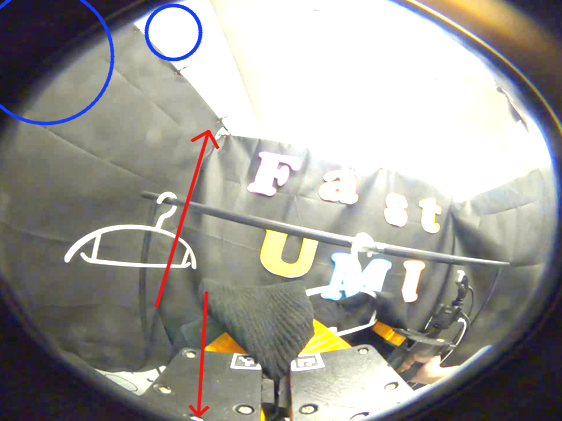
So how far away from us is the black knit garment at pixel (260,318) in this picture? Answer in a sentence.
The camera sees the black knit garment at pixel (260,318) at a depth of 7.7 centimeters.
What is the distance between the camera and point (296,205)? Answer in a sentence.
In camera coordinates, point (296,205) has a depth of 117.6 centimeters.
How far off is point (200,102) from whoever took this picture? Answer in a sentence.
The distance from the camera to point (200,102) comes out to 115.1 centimeters.
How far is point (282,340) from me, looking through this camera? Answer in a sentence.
Point (282,340) appears at a camera distance of 6.6 centimeters.
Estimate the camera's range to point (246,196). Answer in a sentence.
The camera is separated from point (246,196) by 122.9 centimeters.
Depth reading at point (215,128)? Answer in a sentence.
From where the picture was taken, point (215,128) is about 142.2 centimeters away.
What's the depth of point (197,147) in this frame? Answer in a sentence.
The distance between the lens and point (197,147) is 124.5 centimeters.
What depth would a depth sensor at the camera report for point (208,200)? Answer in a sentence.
In camera coordinates, point (208,200) has a depth of 120.9 centimeters.
